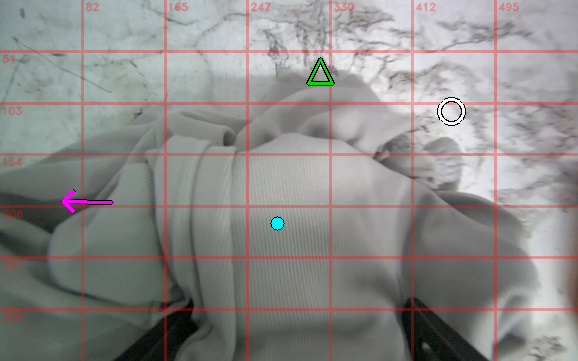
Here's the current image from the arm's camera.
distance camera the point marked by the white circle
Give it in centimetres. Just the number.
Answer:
16.8
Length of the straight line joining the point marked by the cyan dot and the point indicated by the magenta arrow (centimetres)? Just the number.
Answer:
10.4
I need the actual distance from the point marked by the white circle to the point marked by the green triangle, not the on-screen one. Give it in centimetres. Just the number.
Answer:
11.2
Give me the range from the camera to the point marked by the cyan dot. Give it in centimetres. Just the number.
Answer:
8.0
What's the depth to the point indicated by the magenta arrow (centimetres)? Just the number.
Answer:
10.5
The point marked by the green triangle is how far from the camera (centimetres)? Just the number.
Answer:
16.1
